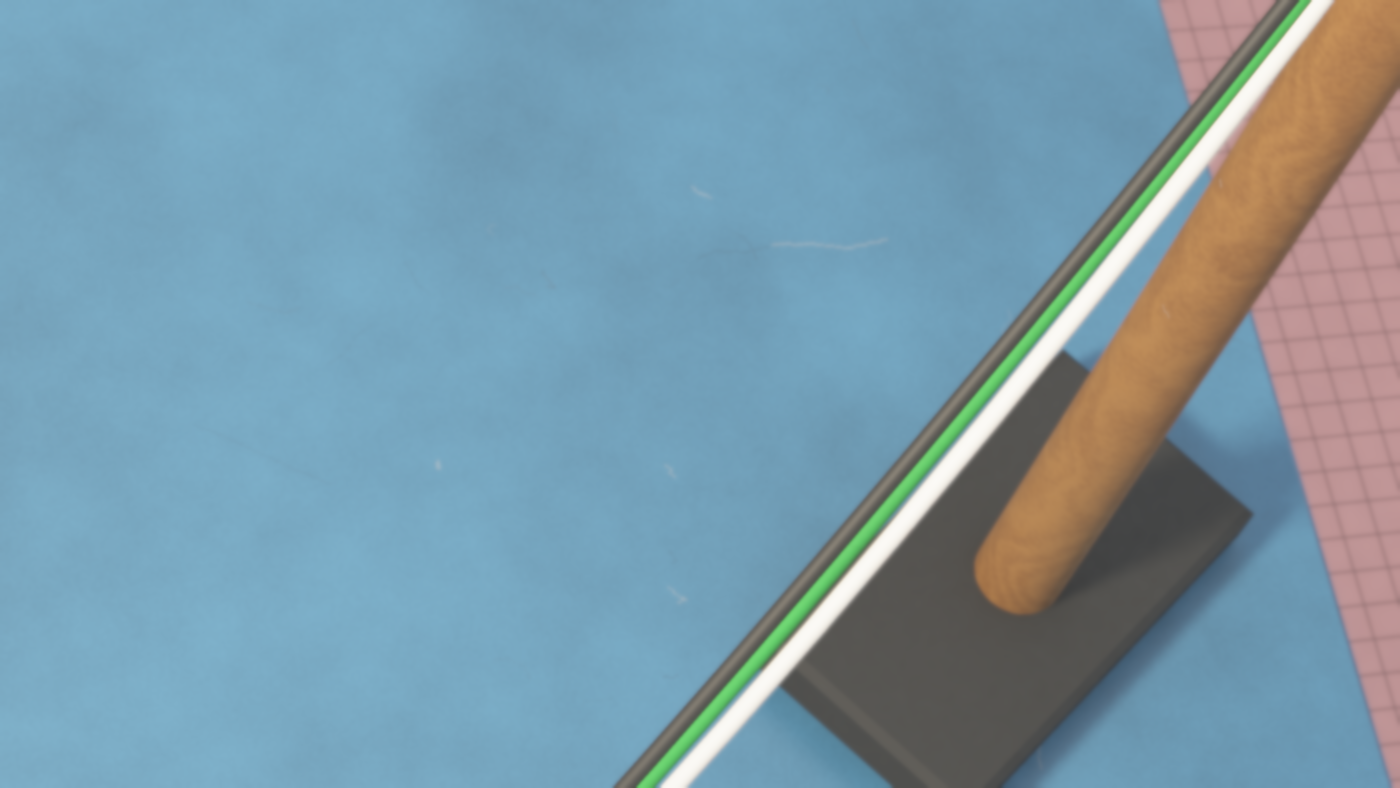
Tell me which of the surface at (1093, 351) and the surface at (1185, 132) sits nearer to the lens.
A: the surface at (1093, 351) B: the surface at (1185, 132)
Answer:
B
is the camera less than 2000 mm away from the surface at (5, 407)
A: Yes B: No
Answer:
A
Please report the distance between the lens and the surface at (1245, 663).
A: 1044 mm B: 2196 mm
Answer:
A
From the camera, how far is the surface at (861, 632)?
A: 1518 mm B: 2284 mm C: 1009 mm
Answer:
C
